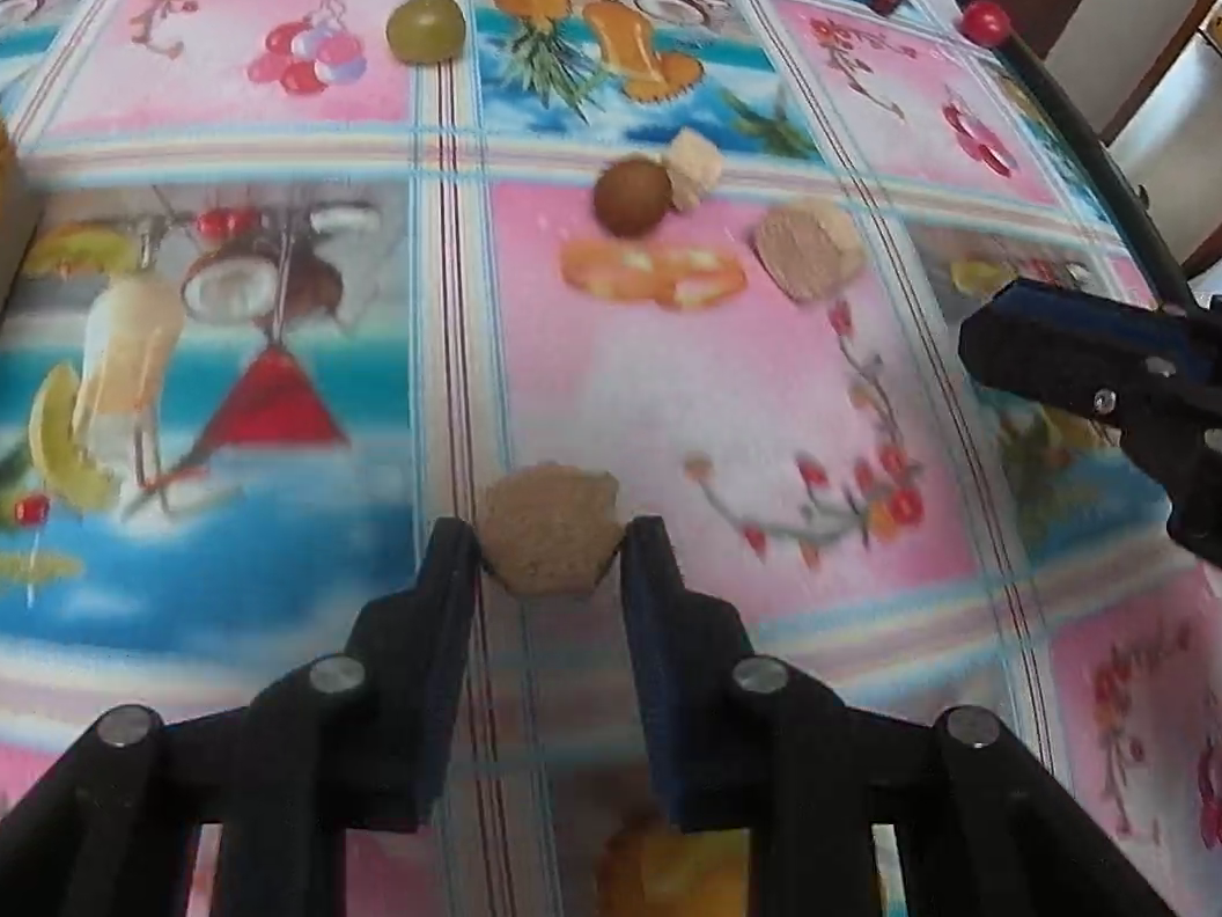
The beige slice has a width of 2.4 cm.
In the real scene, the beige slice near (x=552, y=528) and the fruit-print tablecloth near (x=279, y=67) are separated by 17.9 cm, point to point.
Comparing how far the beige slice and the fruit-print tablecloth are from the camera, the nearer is the beige slice.
